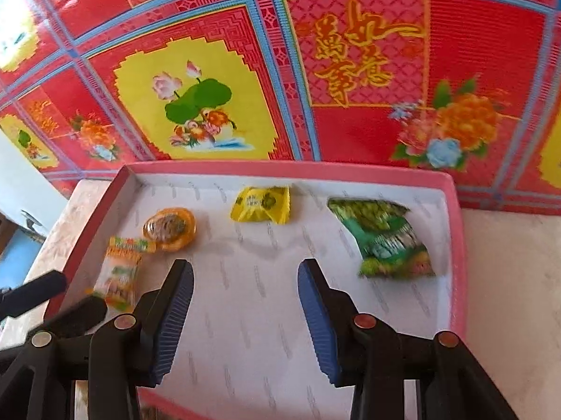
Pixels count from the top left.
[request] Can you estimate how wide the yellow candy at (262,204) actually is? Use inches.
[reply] Approx. 1.0 inches
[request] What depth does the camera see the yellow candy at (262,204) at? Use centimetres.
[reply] Approx. 20.3 centimetres
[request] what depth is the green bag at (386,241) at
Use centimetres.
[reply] Approx. 14.4 centimetres
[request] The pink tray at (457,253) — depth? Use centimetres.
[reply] Approx. 12.9 centimetres
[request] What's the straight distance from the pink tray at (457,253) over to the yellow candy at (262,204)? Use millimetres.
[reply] Approx. 133 millimetres
